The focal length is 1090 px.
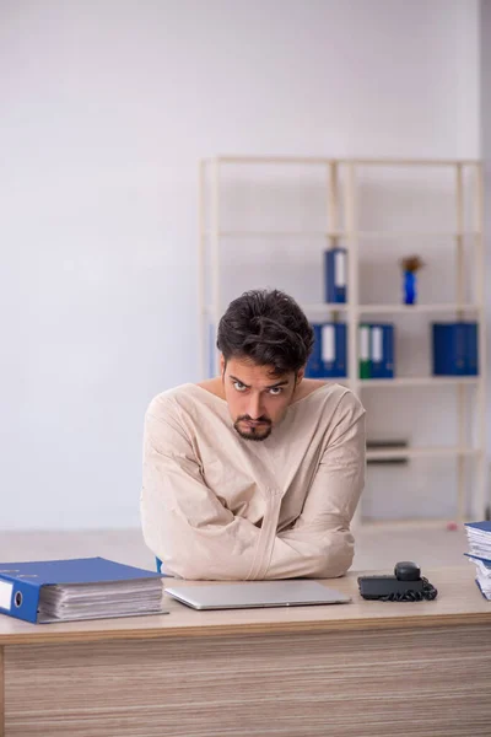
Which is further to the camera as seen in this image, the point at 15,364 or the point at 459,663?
the point at 15,364

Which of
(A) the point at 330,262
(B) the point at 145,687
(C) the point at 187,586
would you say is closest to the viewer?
(B) the point at 145,687

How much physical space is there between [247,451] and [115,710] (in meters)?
0.86

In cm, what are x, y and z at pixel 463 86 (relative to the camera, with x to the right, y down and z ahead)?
(134, -174, 672)

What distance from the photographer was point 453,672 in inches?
72.1

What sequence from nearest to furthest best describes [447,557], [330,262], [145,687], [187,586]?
[145,687] → [187,586] → [447,557] → [330,262]

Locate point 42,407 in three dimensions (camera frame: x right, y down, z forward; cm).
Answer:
(-119, 23, 636)

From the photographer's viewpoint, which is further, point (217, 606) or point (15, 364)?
point (15, 364)

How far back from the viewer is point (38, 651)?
1.68m

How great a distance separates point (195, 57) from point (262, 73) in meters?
0.41

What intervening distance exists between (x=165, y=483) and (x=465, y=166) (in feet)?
16.1

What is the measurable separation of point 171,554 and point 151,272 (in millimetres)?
4314

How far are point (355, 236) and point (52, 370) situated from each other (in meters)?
1.92

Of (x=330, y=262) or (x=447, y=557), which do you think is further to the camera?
(x=330, y=262)

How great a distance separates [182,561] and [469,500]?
4.86 m

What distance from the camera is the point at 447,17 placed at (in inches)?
264

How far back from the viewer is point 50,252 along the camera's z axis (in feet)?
20.8

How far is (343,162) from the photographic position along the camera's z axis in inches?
247

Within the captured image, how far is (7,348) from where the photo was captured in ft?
20.7

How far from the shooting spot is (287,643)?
5.82ft

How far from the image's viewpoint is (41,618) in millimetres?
1778

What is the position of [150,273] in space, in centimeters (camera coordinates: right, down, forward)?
(-56, -56, 645)

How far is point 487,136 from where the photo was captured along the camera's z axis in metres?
6.68
